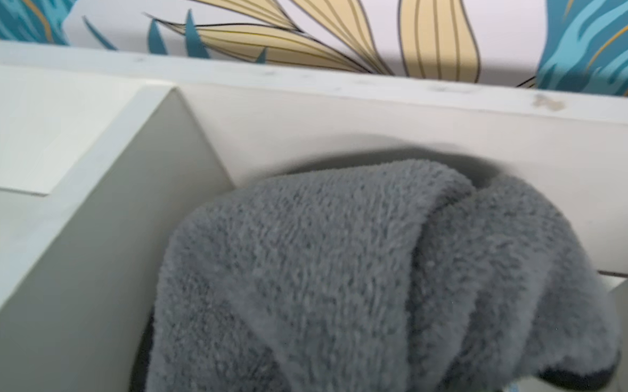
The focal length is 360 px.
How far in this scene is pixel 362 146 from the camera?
12.2cm

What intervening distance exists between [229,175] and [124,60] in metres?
0.052

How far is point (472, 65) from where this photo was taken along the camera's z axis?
1.110 feet

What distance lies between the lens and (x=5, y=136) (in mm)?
179

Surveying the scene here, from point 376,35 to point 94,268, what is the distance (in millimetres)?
315

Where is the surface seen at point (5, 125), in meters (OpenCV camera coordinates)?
(-0.126, -0.029, 0.172)

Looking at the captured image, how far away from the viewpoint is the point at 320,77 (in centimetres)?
11.3

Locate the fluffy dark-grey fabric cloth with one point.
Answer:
[372, 286]

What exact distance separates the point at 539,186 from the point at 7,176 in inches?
9.81

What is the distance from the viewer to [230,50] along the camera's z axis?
0.413 m

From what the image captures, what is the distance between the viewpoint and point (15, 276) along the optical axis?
92 mm

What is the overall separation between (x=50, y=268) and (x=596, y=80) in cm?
42.1

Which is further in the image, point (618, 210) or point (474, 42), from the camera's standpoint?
point (474, 42)

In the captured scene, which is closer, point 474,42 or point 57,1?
point 474,42

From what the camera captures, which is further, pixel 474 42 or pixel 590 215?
pixel 474 42

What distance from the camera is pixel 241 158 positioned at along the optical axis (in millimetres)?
145

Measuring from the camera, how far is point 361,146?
12.2 centimetres

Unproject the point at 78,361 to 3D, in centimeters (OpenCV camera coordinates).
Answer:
(-5.8, 3.8, 10.6)
